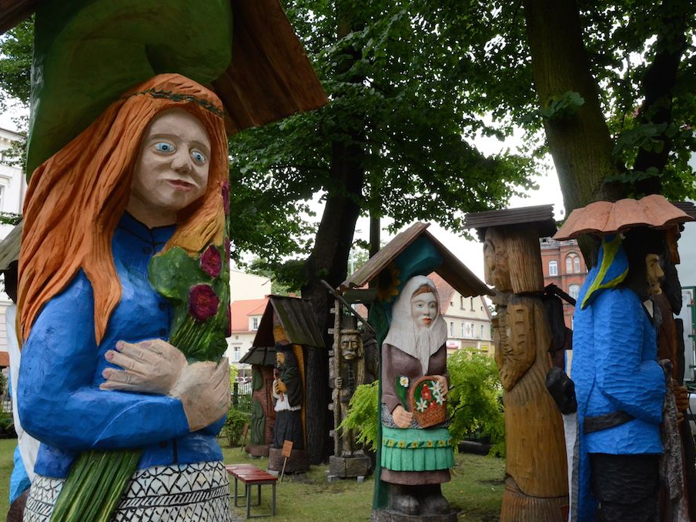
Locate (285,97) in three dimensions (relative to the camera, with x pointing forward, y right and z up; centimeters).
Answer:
(305, -32, 82)

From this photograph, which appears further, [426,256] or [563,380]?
[426,256]

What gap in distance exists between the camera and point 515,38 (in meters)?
8.19

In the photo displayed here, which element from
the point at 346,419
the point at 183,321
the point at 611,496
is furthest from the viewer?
the point at 346,419

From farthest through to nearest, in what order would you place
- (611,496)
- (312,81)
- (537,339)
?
(537,339)
(611,496)
(312,81)

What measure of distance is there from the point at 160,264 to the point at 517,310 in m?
4.18

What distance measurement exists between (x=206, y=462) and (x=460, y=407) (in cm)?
614

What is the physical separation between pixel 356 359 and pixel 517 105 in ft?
15.8

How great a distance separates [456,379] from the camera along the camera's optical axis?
7.83 metres

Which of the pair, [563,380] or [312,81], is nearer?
[312,81]

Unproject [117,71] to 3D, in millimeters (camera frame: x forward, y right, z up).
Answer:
(2239, -856, 705)

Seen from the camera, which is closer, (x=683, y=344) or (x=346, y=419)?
(x=683, y=344)

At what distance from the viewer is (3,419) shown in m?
15.0

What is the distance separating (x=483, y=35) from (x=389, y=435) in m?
5.42

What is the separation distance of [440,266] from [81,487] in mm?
5439

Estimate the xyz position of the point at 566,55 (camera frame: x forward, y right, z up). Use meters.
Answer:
(6.32, 2.26, 2.13)

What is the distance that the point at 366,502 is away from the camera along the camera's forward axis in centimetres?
818

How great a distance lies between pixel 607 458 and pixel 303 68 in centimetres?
298

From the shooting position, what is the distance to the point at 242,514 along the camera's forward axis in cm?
764

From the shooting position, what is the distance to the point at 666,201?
4.08 m

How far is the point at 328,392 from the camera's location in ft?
37.6

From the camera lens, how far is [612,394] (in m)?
3.79

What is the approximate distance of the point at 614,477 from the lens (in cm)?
375
